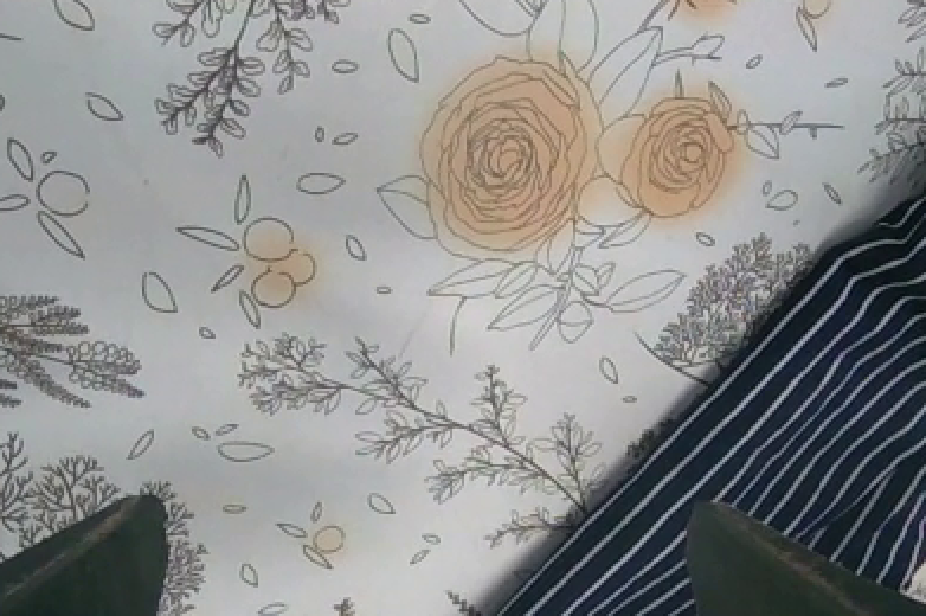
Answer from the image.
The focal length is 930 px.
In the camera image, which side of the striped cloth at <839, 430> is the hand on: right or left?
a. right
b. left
b
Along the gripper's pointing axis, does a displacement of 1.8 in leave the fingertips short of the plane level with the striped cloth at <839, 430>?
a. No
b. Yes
b
